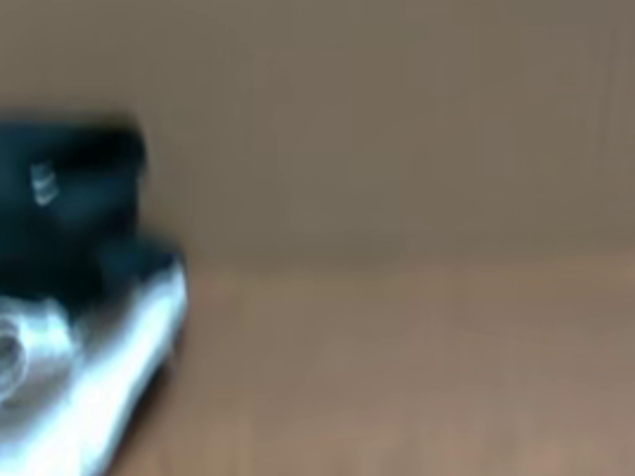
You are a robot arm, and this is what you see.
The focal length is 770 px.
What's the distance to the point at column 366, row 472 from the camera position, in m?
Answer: about 0.391 meters
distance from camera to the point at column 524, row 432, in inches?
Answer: about 16.3 inches
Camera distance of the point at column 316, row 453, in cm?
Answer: about 40.8 centimeters
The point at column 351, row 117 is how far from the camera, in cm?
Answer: about 58.4 centimeters
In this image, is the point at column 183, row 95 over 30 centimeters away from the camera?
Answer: yes
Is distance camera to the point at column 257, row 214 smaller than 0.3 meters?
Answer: no
